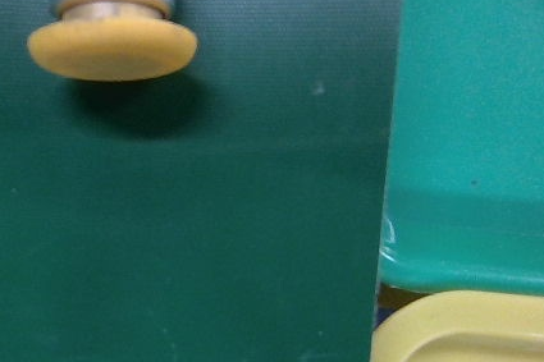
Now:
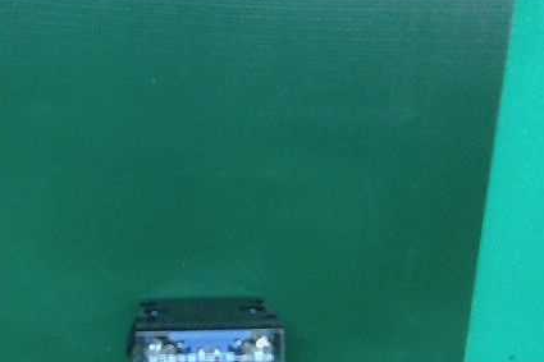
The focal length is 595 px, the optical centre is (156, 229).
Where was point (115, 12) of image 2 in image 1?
out of view
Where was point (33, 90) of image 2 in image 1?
out of view
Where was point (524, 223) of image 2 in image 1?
[479, 39]
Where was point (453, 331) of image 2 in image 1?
[379, 58]
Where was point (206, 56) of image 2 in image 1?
out of view
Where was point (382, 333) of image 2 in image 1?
[307, 61]
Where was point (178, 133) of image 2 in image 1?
out of view
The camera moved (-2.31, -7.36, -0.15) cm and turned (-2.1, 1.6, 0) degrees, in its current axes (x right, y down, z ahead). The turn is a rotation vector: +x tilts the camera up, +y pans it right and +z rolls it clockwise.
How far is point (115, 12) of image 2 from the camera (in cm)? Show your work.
Same point in image 1: out of view, so can't triangulate
Depth by eye ≈ 13.9 cm
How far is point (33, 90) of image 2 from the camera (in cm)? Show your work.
Same point in image 1: out of view, so can't triangulate
Depth by eye ≈ 14.2 cm
